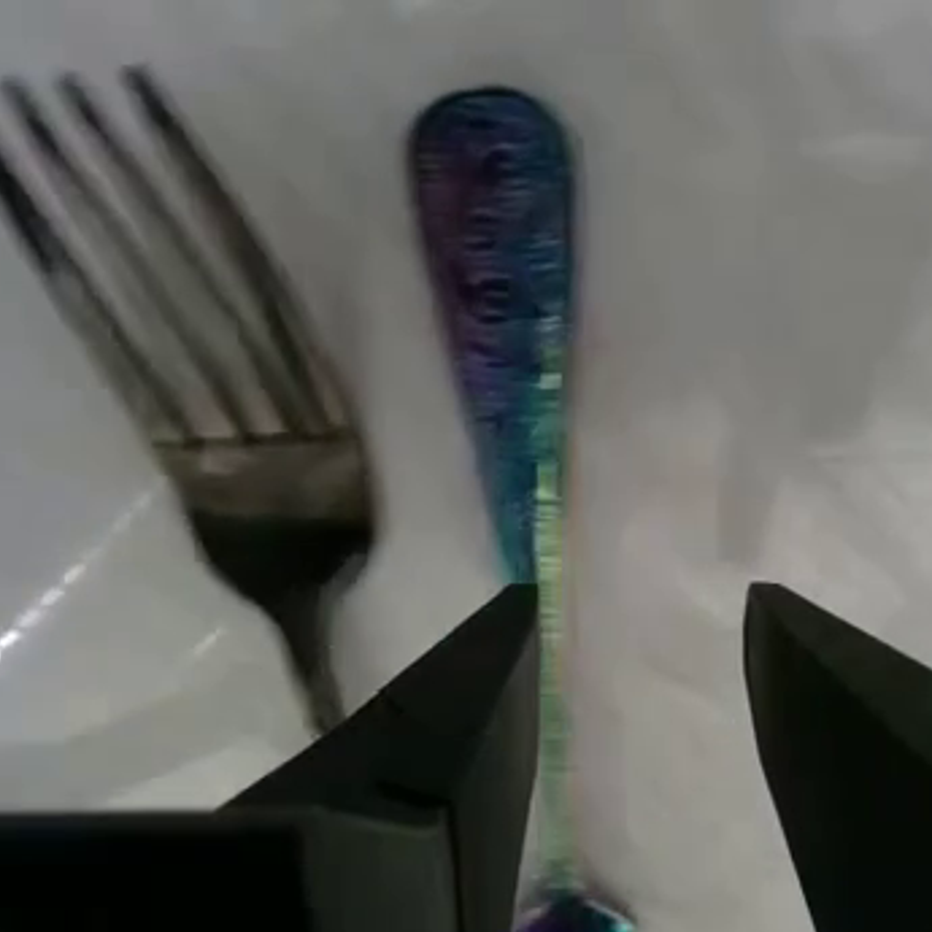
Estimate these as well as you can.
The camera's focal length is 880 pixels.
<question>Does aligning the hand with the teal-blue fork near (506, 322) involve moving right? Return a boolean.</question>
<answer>False</answer>
